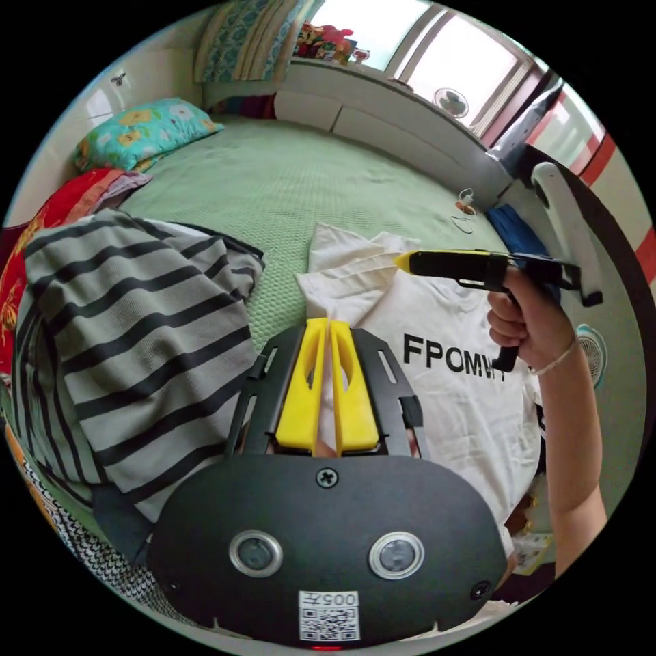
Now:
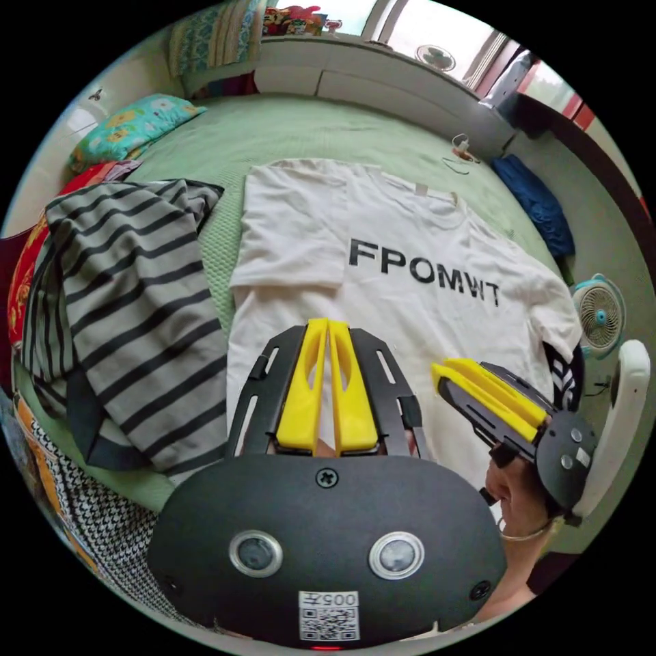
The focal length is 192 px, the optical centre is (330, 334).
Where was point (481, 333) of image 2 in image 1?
[491, 409]
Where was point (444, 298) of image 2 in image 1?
[469, 384]
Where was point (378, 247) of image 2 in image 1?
[424, 341]
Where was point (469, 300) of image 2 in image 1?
[485, 381]
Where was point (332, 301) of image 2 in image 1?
hidden
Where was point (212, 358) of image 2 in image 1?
hidden
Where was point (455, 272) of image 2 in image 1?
[476, 356]
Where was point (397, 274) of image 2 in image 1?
[437, 367]
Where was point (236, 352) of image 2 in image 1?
hidden
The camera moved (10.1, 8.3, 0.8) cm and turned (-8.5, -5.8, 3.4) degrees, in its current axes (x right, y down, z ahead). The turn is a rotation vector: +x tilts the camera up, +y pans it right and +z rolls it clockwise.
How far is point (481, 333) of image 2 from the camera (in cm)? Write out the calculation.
Match in image 1: (491, 409)
Lens distortion: too large to triangulate
Depth ≈ 24.2 cm
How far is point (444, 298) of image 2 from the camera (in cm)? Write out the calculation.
Match in image 1: (469, 384)
Lens distortion: too large to triangulate
Depth ≈ 24.4 cm
